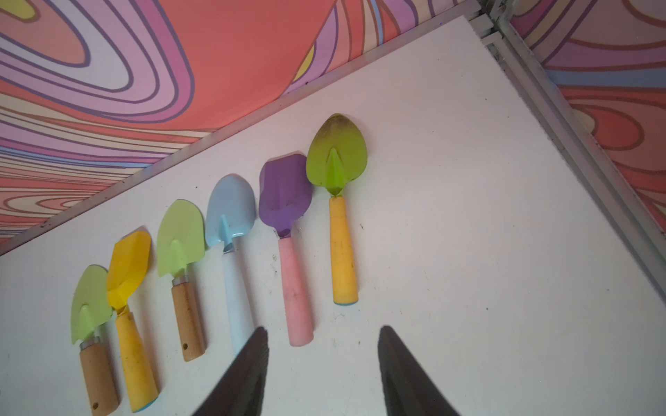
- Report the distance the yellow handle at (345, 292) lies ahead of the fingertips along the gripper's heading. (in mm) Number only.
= 107
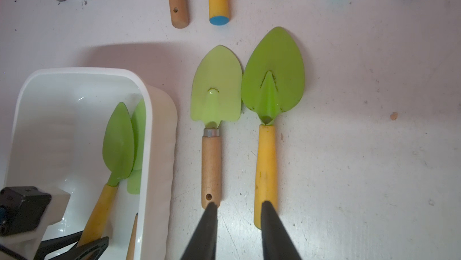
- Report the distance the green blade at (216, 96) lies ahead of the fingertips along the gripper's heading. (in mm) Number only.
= 154
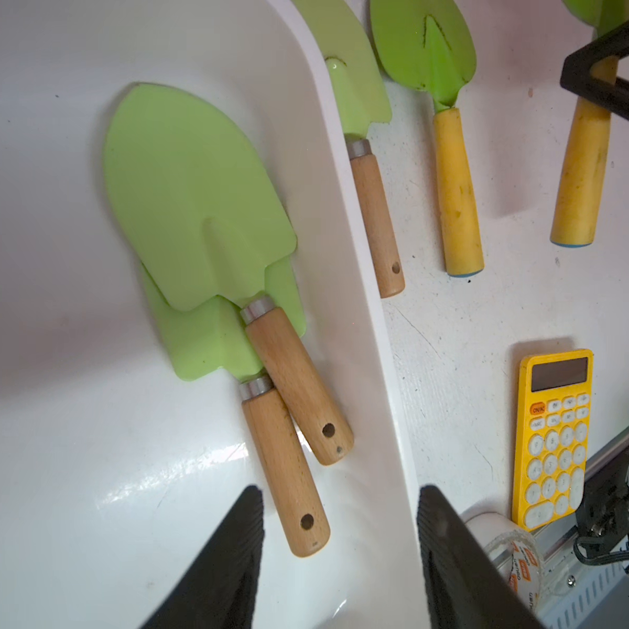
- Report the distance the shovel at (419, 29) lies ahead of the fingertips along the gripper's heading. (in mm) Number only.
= 208
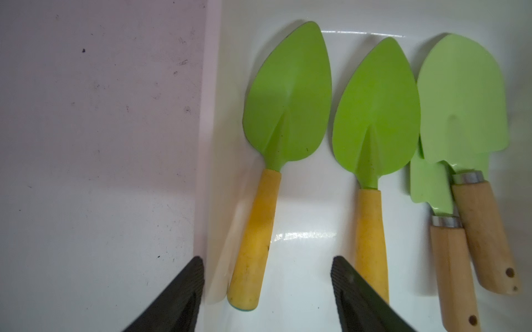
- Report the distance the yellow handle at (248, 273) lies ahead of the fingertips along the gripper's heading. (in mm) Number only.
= 25
